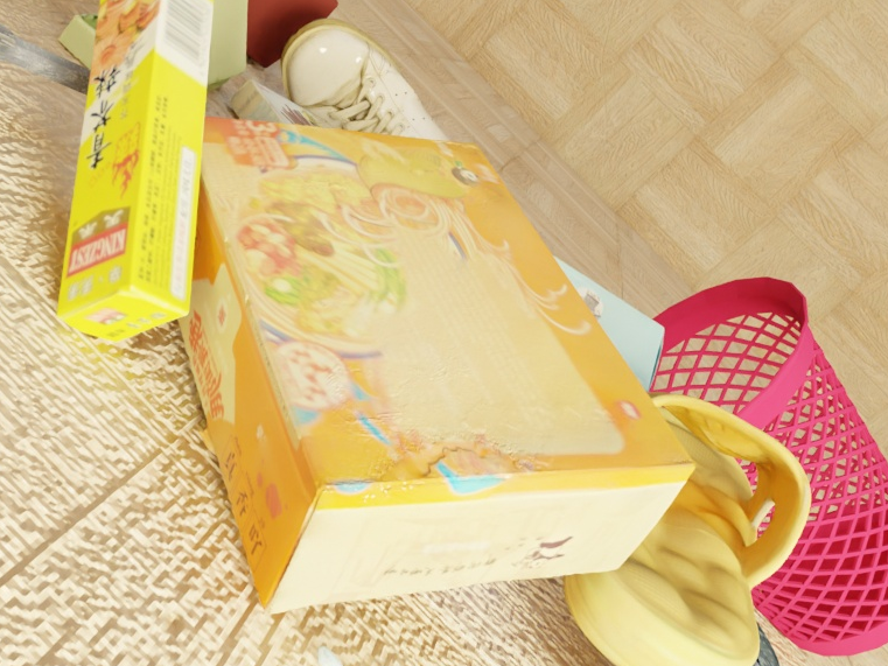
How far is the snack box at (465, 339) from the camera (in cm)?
41.8
